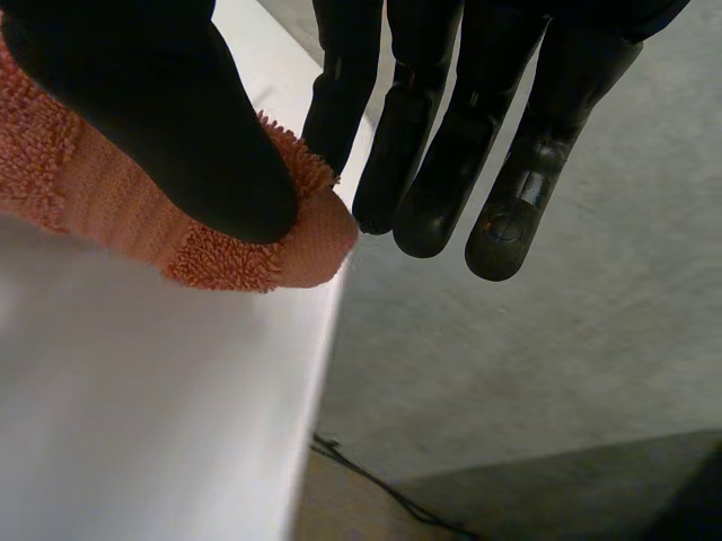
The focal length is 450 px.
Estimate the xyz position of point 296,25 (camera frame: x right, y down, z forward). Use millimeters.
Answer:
(-79, -312, 571)

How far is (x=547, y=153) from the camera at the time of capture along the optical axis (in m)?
0.124

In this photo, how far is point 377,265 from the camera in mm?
801

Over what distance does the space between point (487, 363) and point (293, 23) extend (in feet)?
2.296

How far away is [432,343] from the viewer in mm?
894

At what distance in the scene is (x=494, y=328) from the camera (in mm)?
835

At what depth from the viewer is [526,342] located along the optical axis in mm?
838

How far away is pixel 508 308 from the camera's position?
0.795 metres

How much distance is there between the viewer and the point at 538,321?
2.625ft

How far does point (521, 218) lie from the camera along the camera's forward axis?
122 millimetres

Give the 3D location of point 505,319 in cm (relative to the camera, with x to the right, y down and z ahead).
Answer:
(27.3, 9.7, 81.4)

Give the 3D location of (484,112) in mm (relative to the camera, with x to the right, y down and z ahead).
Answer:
(39, -48, 137)

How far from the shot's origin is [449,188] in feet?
0.442
